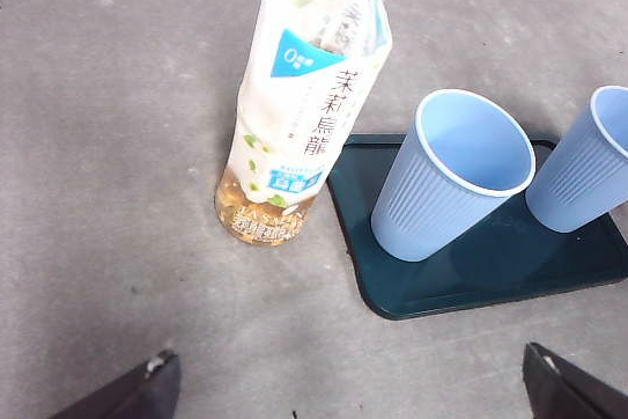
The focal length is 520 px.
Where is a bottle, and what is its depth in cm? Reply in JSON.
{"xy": [319, 50], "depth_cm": 23.0}
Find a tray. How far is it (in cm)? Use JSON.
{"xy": [508, 258], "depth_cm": 42.5}
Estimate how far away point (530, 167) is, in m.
0.33
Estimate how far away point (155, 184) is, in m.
0.36
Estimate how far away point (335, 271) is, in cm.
37.3
